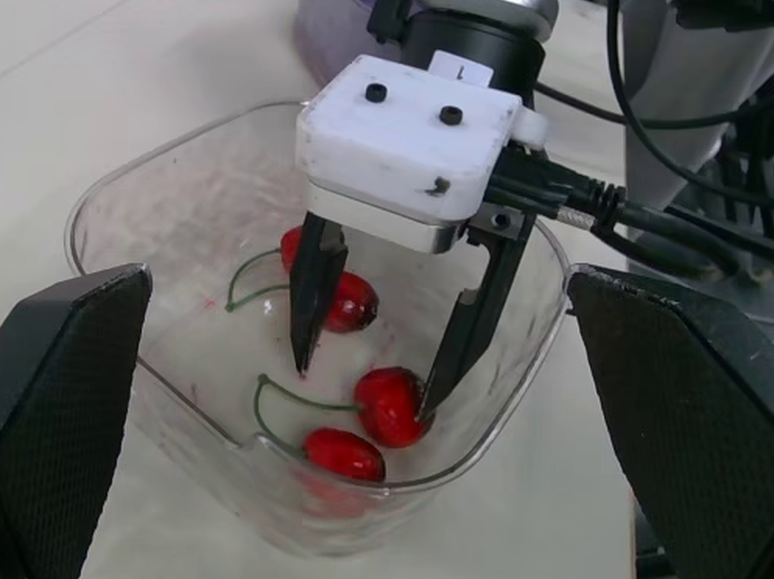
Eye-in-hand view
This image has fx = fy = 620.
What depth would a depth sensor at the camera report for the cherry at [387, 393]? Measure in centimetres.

23.5

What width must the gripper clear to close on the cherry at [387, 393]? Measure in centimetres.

2.4

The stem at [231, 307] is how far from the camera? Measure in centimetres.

27.5

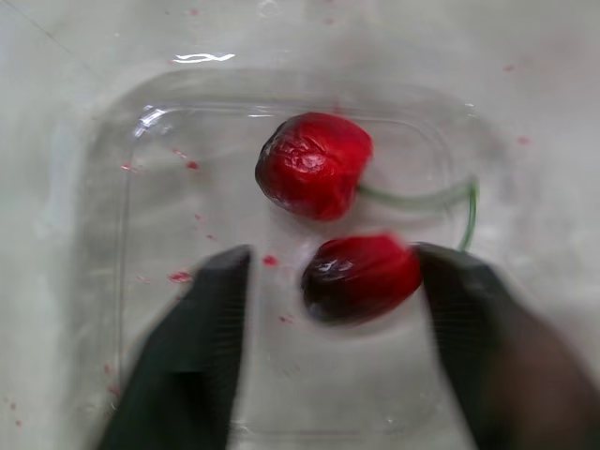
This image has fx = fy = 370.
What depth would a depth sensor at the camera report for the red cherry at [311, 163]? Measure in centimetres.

9.8

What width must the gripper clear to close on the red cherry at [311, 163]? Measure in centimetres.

2.8

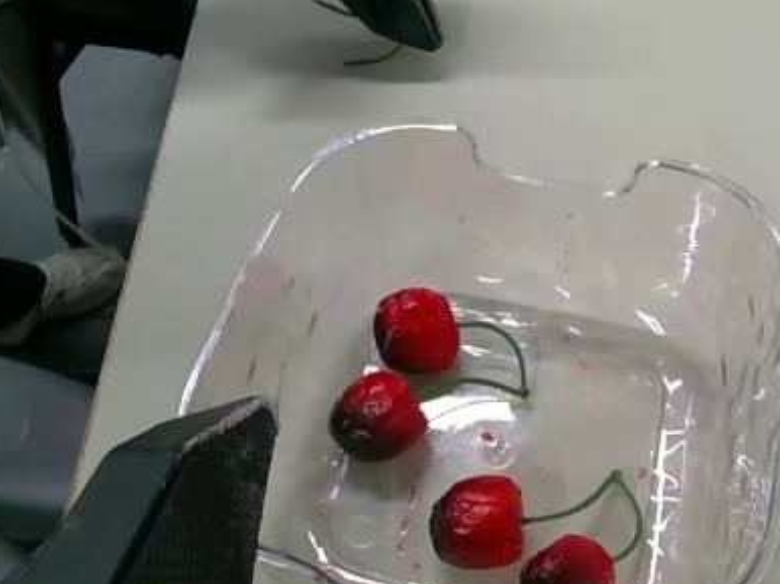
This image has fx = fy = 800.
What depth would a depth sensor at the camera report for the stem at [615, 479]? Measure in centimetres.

26.5

